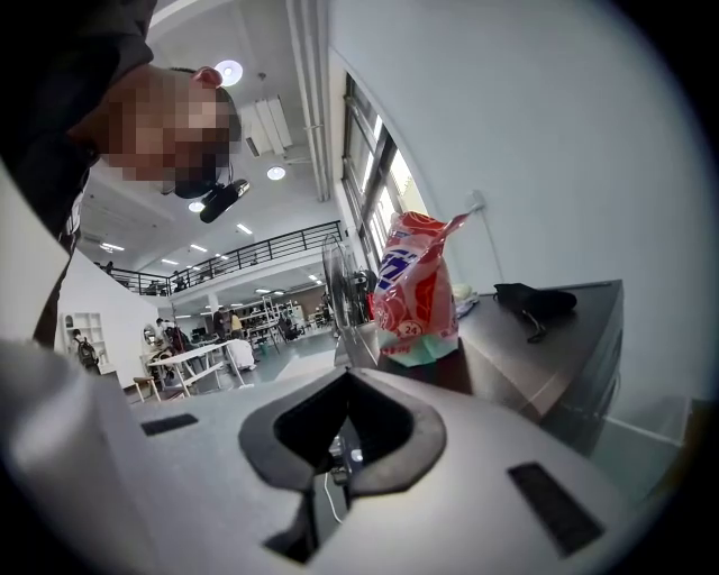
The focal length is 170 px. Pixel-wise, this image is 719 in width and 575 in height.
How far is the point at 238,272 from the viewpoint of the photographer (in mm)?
5157

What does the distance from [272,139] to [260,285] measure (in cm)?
451.7

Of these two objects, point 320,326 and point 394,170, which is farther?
point 320,326

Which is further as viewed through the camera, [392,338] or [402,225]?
[402,225]

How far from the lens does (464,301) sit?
15.02 inches

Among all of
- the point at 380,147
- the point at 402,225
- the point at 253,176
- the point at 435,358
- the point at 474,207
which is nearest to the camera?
the point at 435,358

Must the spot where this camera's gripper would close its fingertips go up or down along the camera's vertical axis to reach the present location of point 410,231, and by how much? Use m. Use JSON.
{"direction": "up", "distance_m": 0.148}

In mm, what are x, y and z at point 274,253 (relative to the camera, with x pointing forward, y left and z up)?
(5616, 2621, 1123)

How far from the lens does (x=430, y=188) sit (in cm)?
97.6

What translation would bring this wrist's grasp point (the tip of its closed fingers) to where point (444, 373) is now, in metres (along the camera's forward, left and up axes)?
(0.054, -0.112, -0.044)

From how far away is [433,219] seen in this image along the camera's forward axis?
28.0 cm

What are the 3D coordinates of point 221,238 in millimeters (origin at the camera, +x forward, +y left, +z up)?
(5036, 4484, 1641)

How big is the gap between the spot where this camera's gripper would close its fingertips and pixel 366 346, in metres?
0.254

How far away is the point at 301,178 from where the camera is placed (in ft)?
16.919

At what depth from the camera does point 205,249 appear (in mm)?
4907

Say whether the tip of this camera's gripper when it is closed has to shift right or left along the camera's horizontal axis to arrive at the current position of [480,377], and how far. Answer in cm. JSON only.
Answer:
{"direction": "right", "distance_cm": 13.2}

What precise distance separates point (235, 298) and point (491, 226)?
6.747 m

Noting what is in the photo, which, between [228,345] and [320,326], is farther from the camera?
[320,326]

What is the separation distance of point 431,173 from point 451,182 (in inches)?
7.47

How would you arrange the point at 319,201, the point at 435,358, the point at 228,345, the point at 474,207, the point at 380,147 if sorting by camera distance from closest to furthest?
the point at 435,358
the point at 474,207
the point at 380,147
the point at 228,345
the point at 319,201

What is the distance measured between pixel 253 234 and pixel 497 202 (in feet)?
21.192

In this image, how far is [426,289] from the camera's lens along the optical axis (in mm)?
187

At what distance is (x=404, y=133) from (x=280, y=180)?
17.430 ft

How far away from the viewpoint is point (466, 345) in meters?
0.204

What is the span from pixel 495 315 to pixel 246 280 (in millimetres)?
6130

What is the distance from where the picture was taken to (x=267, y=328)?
15.690 ft

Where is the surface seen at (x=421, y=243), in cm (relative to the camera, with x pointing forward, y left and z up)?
(26.8, -12.2, 7.1)
